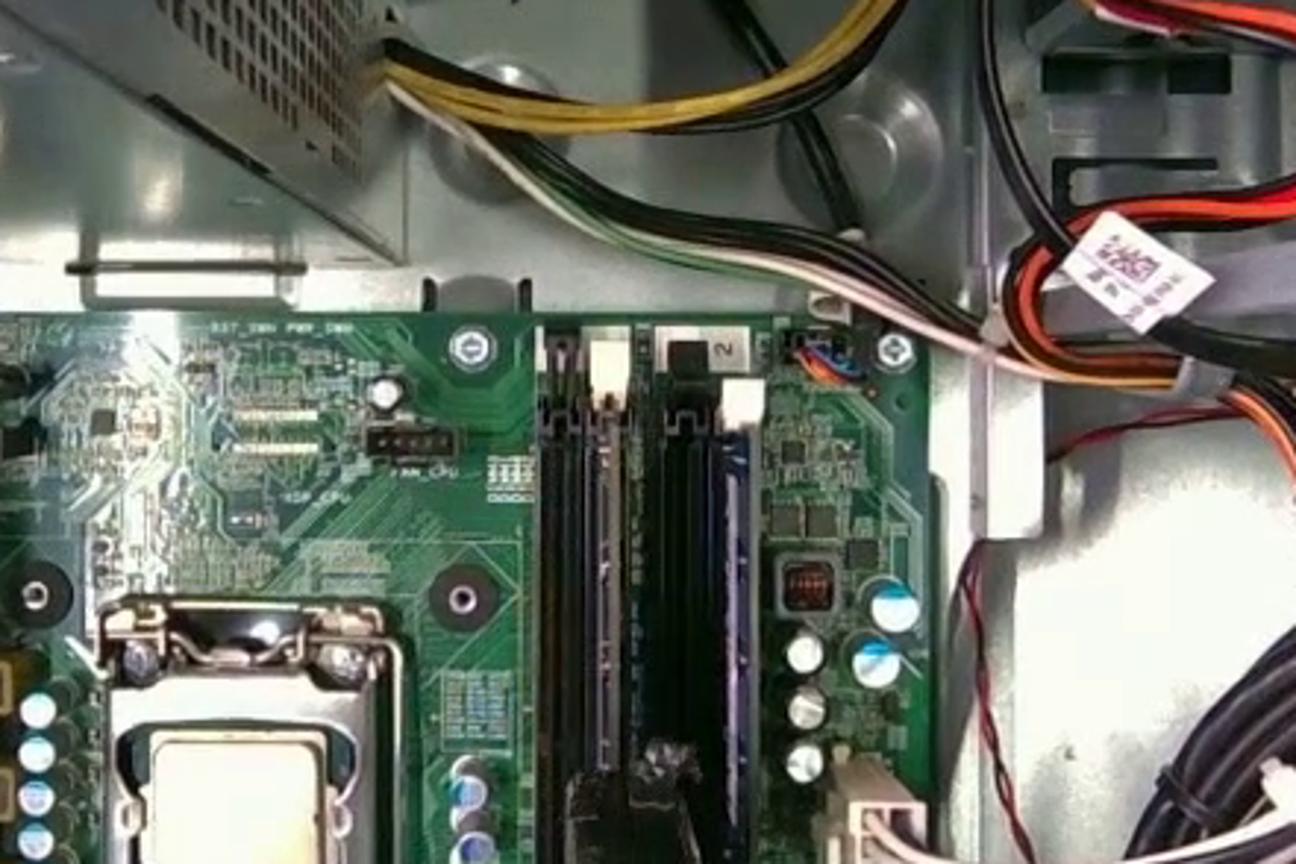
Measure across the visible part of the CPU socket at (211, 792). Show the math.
Actual size: about 4.9 cm
Endpoints: (107, 792), (395, 792)
Apparent size = 395 - 107 = 288 px
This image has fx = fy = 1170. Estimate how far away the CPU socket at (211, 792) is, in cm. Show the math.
Distance = focal length * actual size / apparent size = 1170 * 4.9 / 288 = 19.9 cm
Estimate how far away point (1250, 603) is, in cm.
21.4
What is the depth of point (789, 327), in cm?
20.0
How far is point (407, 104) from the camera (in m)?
0.198
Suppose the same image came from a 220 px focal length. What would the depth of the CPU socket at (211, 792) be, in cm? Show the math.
Distance = focal length * actual size / apparent size = 220 * 4.9 / 288 = 3.7 cm
